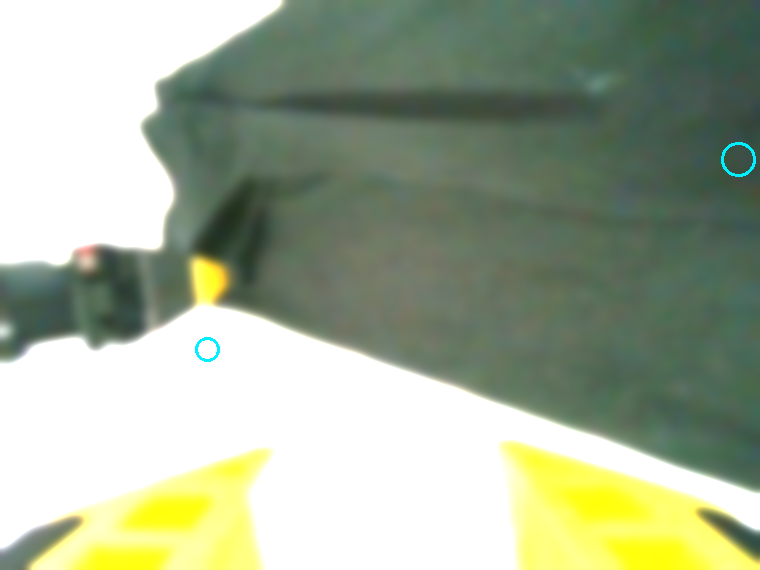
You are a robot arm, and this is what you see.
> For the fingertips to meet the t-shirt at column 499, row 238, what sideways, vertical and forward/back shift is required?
Using the gripper's own axes, the move from the fingertips to the t-shirt at column 499, row 238 is 0.05 metres right, 0.00 metres up and 0.13 metres forward.
